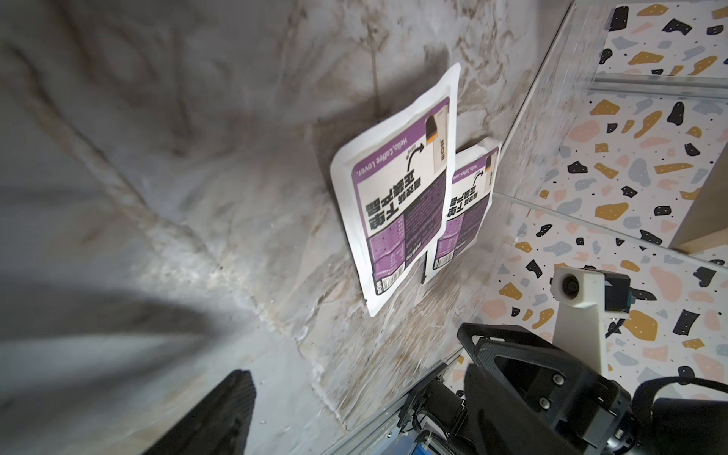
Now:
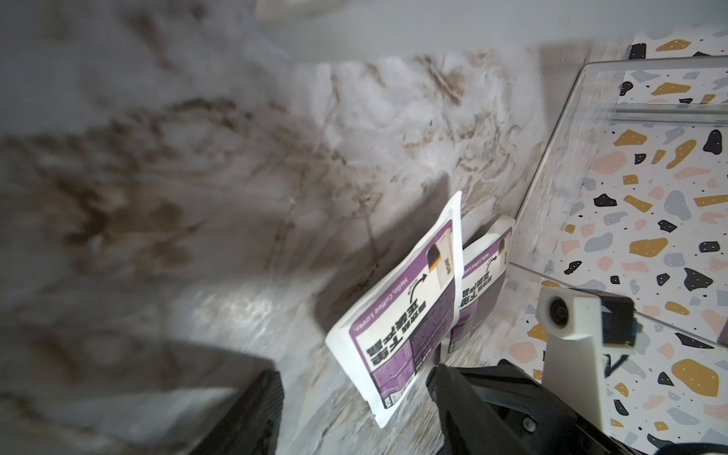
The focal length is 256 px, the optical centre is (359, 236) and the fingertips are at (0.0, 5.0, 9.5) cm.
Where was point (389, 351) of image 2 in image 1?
[385, 218]
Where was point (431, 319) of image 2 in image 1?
[424, 205]
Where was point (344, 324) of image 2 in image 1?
[348, 162]
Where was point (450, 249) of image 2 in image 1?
[446, 131]
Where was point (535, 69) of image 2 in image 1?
out of view
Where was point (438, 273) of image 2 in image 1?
[434, 153]
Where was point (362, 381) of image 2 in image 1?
[358, 247]
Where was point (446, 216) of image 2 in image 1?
[445, 90]
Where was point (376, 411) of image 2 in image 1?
[367, 295]
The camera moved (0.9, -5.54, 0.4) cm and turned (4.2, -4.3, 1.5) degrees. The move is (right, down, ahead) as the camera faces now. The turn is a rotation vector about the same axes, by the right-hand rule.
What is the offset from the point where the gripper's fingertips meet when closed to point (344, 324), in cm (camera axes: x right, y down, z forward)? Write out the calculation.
Same point in image 1: (348, 162)
Lens distortion: small
Corrected for the turn = (348, 162) rotated by (-4.2, 4.3, -1.5) degrees = (366, 182)
Shift in y = 182 - 324 = -142 px
Pixels from centre = 182 - 236 = -54 px
Depth = (focal length * move down - pixels from centre * move ahead) / shift = (256 * (-5.54) - (-54) * 0.4) / (-142) = (-1418.24 - (-21.6)) / (-142) = -1396.64 / (-142) = 9.8 cm
Right of the camera ≈ -0.6 cm
Down from the camera ≈ 3.2 cm
From the fingertips = (right, down, depth) - fingertips = (-0.6, 3.2, 9.8) - (0.0, 5.0, 9.5) = (-0.6, -1.8, 0.3) cm
Between the fingers? maybe
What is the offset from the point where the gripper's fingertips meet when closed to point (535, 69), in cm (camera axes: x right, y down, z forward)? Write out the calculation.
Same point in image 1: out of view, so can't triangulate
Depth by eye ≈ 17.8 cm
Right of the camera ≈ 12.3 cm
Down from the camera ≈ -10.9 cm
From the fingertips = (right, down, depth) - fingertips = (12.3, -10.9, 17.8) - (0.0, 5.0, 9.5) = (12.3, -15.9, 8.3) cm
Between the fingers? no
